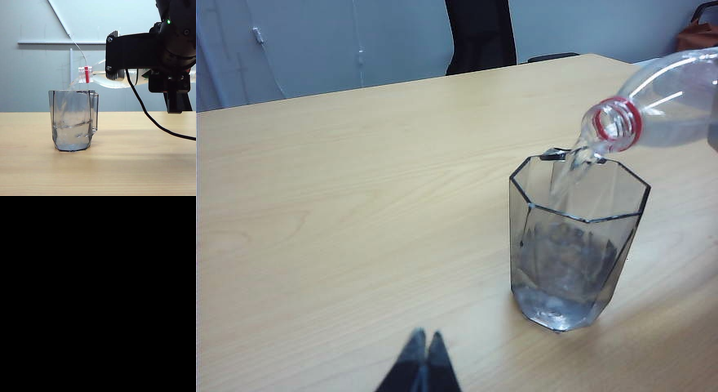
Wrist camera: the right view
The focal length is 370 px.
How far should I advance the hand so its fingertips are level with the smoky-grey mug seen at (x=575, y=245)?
About 0.109m, forward only.
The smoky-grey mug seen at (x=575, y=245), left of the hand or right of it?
Right.
